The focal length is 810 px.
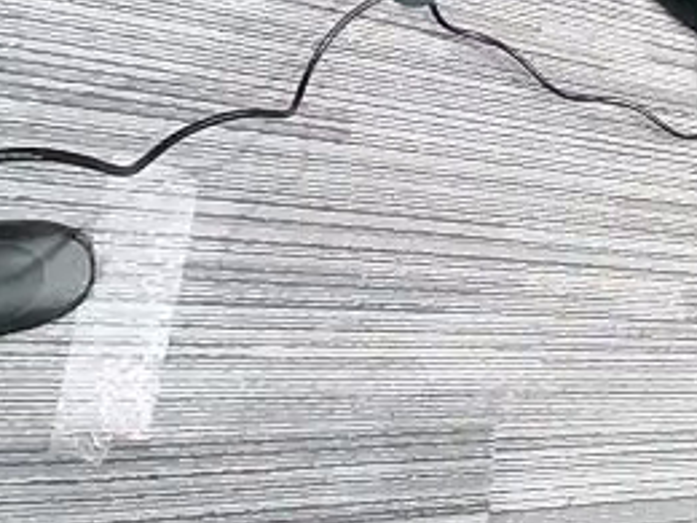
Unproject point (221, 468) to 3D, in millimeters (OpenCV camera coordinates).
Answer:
(-80, 136, 621)

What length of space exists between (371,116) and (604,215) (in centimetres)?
22.2

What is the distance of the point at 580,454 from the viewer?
0.688 meters

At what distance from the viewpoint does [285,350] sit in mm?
627

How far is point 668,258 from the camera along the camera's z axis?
70.1 cm

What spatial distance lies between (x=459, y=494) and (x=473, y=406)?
0.066 m

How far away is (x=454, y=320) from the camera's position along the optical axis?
25.80 inches

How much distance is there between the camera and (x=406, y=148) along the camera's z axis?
0.637m

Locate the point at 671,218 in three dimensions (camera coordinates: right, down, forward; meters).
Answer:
(0.289, -0.035, 0.700)

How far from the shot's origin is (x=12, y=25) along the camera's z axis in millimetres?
571

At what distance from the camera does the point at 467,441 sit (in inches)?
26.09

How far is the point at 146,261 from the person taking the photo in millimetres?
603

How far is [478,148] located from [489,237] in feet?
0.238

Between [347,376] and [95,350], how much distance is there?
0.167 m

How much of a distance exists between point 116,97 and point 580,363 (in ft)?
1.347

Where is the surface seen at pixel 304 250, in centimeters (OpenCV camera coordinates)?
(-3.0, -1.0, 62.5)

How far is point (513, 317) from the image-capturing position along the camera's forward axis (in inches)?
26.29
